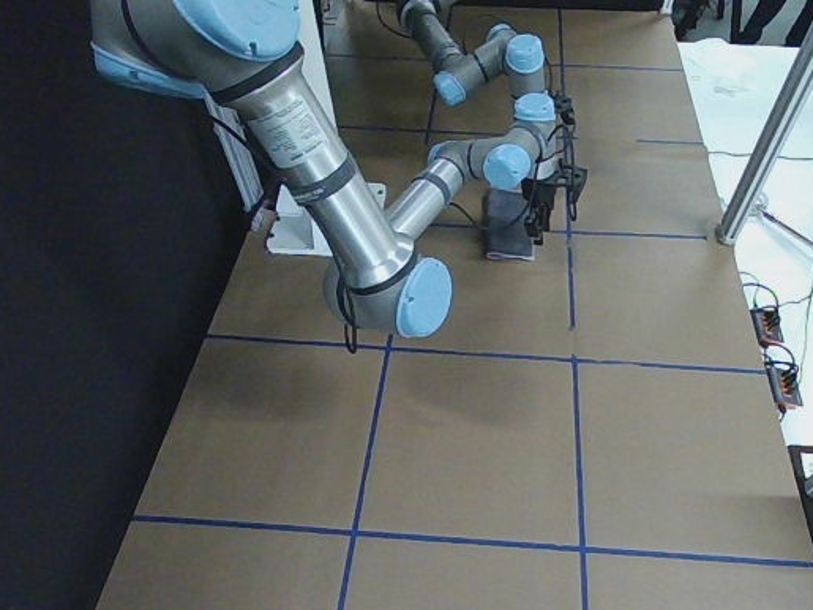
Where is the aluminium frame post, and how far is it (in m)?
(791, 103), 1.130 m
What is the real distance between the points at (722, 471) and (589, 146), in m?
1.04
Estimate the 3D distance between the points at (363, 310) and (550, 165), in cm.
54.8
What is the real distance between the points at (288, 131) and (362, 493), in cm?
64.1
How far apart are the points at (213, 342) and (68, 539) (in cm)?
45.7
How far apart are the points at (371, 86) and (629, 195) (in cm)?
90.8
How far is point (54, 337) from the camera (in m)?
0.92
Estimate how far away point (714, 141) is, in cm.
187.0
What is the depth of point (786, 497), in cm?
106.4
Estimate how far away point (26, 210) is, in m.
0.82
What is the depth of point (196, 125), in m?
1.31
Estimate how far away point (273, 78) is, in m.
0.61
